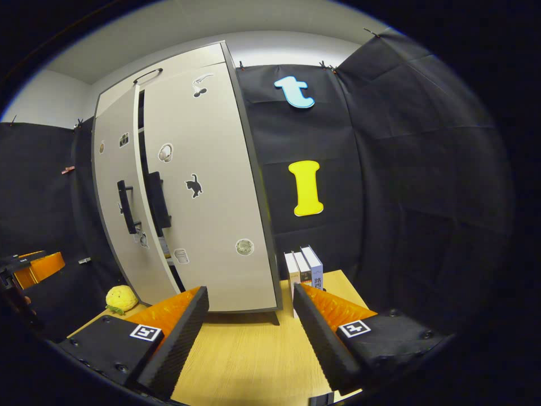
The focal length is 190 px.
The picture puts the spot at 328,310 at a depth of 4 inches.
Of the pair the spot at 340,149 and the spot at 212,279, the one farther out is the spot at 340,149.
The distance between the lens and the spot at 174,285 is 14 inches.
